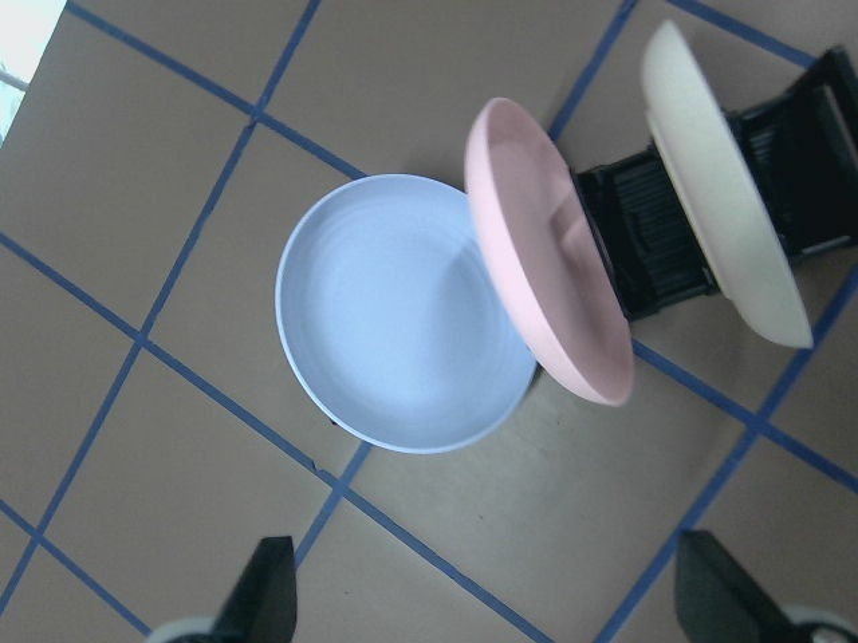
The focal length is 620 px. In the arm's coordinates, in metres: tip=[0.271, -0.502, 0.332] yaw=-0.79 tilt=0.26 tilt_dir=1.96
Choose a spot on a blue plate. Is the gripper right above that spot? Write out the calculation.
Blue plate: at (404, 344)
Spot straight below the gripper: (553, 392)
Gap right in the image ≈ -0.109 m
Gap up in the image ≈ 0.039 m
Image right, in the arm's axes = (cos(yaw), sin(yaw)) = (cos(-0.79), sin(-0.79)) = (0.704, -0.710)
Image up, in the arm's axes = (-sin(yaw), cos(yaw)) = (0.710, 0.704)
Move = gap right × image right + gap up × image up = -0.109 × (0.704, -0.710) + 0.039 × (0.710, 0.704) = (-0.049, 0.105) m
Goal = tip + move = (0.271, -0.502) + (-0.049, 0.105) = (0.222, -0.397) m
Length of the move = √((-0.049)² + 0.105²) = 0.116 m
Lined up (within 0.02 m)? 0.116 ≥ 0.02, so no
